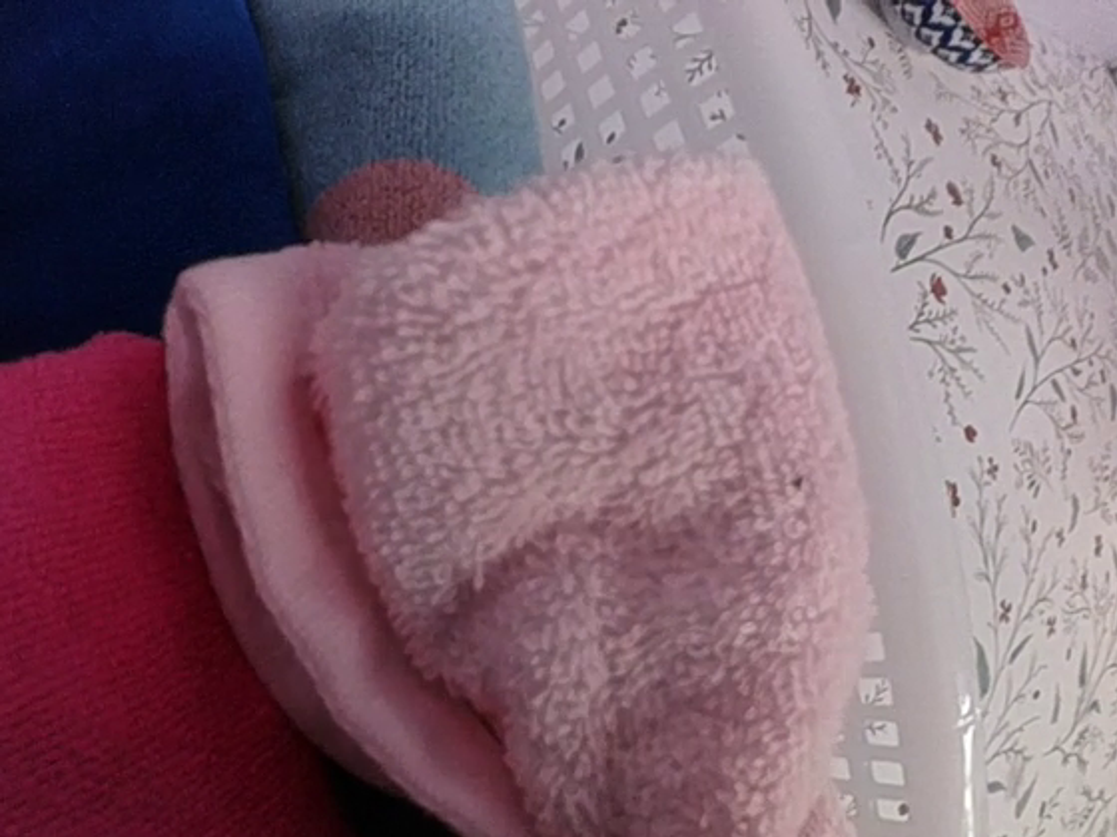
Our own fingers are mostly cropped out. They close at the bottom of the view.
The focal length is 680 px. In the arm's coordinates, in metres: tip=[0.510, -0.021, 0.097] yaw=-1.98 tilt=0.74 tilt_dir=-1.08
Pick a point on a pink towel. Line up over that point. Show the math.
Pink towel: at (515, 463)
Where the gripper would land: (462, 691)
Error right in the picture ≈ -0.026 m, after correcting for the viewing angle (in raw pixels, the point is right of the landing spot)
Error up in the picture ≈ 0.048 m
Picture right, in the arm's axes = (cos(yaw), sin(yaw)) = (cos(-1.98), sin(-1.98)) = (-0.398, -0.917)
Picture up, in the arm's axes = (-sin(yaw), cos(yaw)) = (0.917, -0.398)
Move = error right × picture right + error up × picture up = -0.026 × (-0.398, -0.917) + 0.048 × (0.917, -0.398) = (0.054, 0.005) m
Goal = tip + move = (0.510, -0.021) + (0.054, 0.005) = (0.564, -0.016) m
Length of the move = √(0.054² + 0.005²) = 0.054 m
Lined up to begin with (within 0.02 m)? 0.054 ≥ 0.02, so no
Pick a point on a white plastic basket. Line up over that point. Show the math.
White plastic basket: at (635, 78)
Where the gripper would land: (462, 691)
Error right in the picture ≈ 0.012 m
Error up in the picture ≈ 0.141 m
Picture right, in the arm's axes = (cos(yaw), sin(yaw)) = (cos(-1.98), sin(-1.98)) = (-0.398, -0.917)
Picture up, in the arm's axes = (-sin(yaw), cos(yaw)) = (0.917, -0.398)
Move = error right × picture right + error up × picture up = 0.012 × (-0.398, -0.917) + 0.141 × (0.917, -0.398) = (0.125, -0.067) m
Goal = tip + move = (0.510, -0.021) + (0.125, -0.067) = (0.635, -0.088) m
Length of the move = √(0.125² + (-0.067)²) = 0.142 m
Lined up to begin with (within 0.02 m)? 0.142 ≥ 0.02, so no
